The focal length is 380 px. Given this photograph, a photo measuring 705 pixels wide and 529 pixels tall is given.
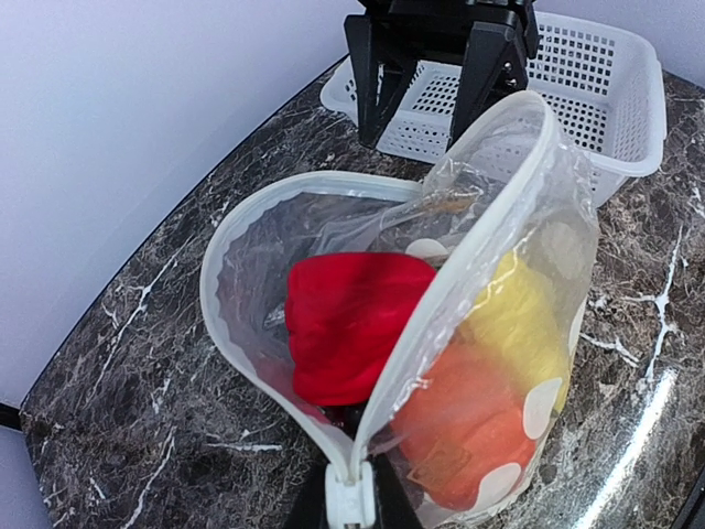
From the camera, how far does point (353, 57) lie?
0.634 feet

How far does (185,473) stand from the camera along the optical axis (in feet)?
1.068

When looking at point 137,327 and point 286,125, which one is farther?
point 286,125

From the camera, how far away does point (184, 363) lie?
0.393m

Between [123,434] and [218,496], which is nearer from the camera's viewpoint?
[218,496]

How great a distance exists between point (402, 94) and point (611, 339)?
0.266 metres

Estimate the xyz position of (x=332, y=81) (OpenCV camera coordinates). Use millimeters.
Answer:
(-13, -207, 390)

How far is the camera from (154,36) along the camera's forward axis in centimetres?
41.1

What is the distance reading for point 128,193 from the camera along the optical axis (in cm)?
50.0

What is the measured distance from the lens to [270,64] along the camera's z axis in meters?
0.559

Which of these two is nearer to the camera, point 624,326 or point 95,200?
point 624,326

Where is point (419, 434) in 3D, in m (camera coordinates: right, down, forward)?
(0.028, 0.061, 0.126)

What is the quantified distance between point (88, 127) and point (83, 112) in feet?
0.074

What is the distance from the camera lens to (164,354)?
0.408 m

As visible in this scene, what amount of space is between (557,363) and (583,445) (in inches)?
6.82

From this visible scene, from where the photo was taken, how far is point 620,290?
0.284 meters

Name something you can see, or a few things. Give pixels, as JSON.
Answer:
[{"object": "zipper", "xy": [485, 220]}]

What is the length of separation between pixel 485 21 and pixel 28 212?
56.6cm
